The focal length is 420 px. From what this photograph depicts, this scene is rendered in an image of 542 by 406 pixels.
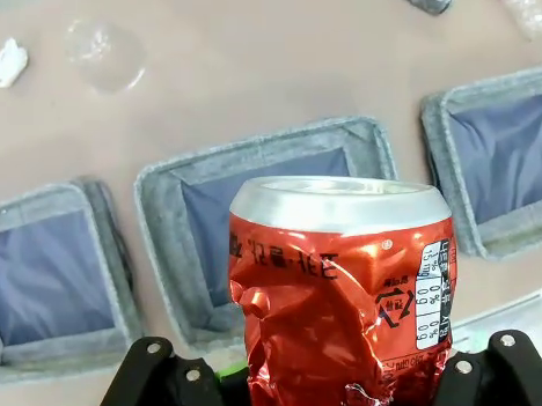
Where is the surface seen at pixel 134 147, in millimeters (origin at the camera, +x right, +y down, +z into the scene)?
(-173, -70, 512)

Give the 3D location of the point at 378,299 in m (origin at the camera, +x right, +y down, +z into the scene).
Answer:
(0.024, 0.022, 0.091)

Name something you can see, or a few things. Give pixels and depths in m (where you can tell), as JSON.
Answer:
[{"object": "clear cup", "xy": [104, 52]}, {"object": "table", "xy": [280, 37], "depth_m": 0.510}, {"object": "crushed red can", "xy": [338, 314], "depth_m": 0.092}]

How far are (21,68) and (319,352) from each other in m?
0.569

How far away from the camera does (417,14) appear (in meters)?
0.515

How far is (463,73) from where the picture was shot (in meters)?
0.523

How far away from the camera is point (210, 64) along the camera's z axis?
1.670ft

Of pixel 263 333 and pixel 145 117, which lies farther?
pixel 145 117

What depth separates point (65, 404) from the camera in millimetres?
528

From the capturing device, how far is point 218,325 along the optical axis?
518mm

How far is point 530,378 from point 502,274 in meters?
0.534

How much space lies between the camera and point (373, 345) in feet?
0.302

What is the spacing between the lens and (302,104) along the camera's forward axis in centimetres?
51.7

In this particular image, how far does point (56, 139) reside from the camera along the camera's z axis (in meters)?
0.506

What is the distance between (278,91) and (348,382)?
45.9cm

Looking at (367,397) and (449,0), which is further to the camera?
(449,0)

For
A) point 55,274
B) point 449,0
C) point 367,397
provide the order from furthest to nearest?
point 55,274 > point 449,0 > point 367,397

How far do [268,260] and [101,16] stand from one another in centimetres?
53.0
